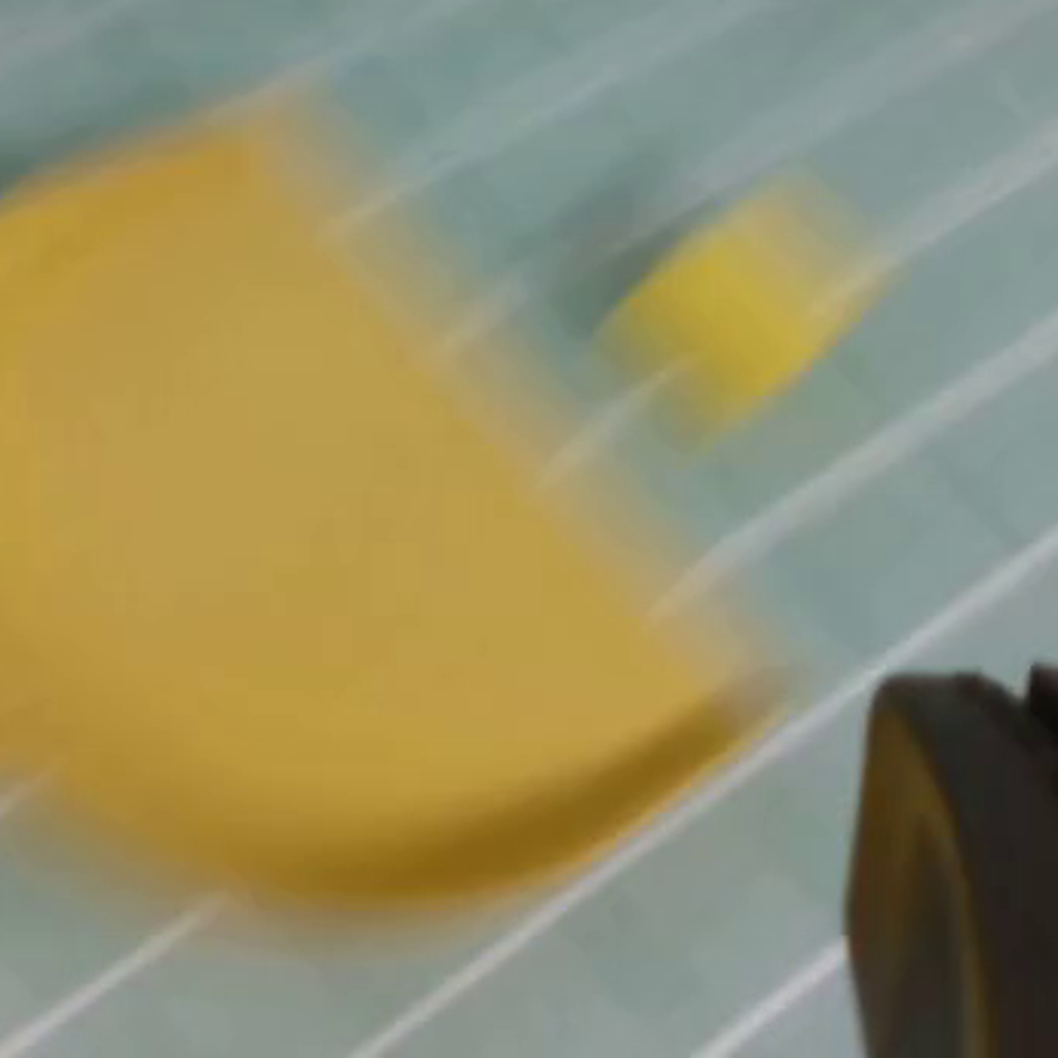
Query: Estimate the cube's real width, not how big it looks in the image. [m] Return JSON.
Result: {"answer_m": 0.039}
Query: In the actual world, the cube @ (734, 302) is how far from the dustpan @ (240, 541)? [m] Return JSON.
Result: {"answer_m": 0.121}
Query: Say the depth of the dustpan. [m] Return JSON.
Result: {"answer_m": 0.406}
